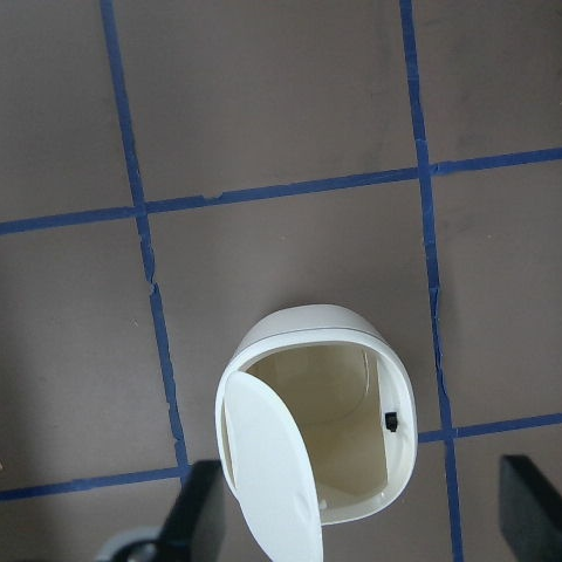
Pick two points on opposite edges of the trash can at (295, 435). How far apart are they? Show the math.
Actual size ~ 14.6 cm
Opposite edges: (230, 490), (395, 354)
Size in pixels = sqrt((395 - 230)**2 + (490 - 354)**2) = 214 px
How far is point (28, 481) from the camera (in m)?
0.49
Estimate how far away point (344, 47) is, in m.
0.44
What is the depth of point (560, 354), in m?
0.49
